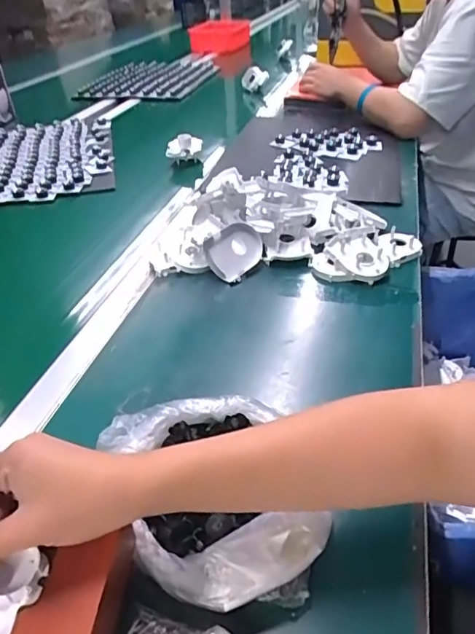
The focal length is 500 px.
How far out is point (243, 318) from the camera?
613 mm

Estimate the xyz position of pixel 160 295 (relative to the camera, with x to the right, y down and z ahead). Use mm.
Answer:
(-103, -29, 667)

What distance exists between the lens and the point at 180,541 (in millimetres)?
357

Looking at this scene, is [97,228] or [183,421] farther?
[97,228]

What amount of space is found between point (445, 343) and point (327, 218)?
40.4 cm

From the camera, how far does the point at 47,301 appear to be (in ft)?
3.422

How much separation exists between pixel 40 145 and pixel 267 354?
78.1cm

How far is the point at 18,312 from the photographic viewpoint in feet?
3.401

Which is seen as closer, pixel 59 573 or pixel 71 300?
pixel 59 573

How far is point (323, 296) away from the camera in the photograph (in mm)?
636

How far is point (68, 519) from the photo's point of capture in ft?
0.954

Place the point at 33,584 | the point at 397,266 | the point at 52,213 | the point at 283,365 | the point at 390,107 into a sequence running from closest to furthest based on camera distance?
the point at 33,584 → the point at 283,365 → the point at 397,266 → the point at 52,213 → the point at 390,107

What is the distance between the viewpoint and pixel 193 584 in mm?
334

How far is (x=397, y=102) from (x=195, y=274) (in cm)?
64.9

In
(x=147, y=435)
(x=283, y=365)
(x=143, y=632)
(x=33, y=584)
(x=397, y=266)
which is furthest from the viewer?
(x=397, y=266)

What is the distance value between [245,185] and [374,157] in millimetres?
307

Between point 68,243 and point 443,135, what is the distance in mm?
826

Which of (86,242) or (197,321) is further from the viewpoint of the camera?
(86,242)

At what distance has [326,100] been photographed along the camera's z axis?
1.225 m

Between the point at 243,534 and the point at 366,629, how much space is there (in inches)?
3.99

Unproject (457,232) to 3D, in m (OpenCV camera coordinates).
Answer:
(0.560, -0.214, 1.275)

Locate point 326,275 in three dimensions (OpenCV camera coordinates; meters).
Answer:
(0.117, -0.055, 0.658)

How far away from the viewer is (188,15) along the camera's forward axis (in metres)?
2.431
